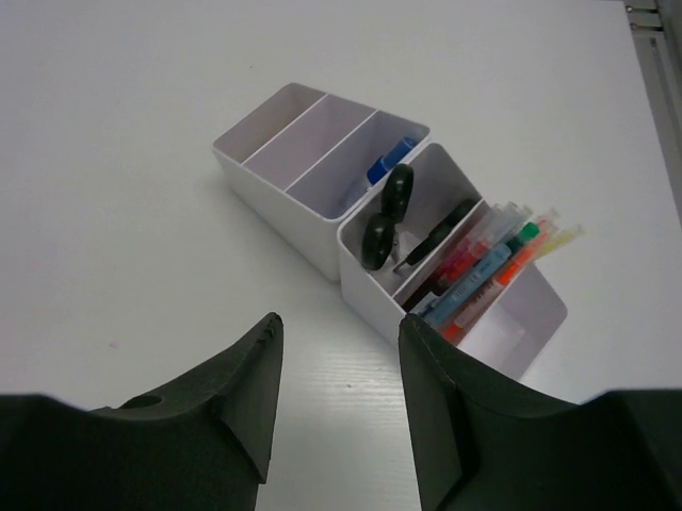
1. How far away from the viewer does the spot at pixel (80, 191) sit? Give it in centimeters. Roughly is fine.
40 cm from the camera.
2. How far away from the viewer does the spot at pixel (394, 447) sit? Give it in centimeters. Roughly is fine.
32 cm from the camera.
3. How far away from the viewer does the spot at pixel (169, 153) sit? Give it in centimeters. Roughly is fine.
41 cm from the camera.
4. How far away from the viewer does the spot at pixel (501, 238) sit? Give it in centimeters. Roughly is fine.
26 cm from the camera.
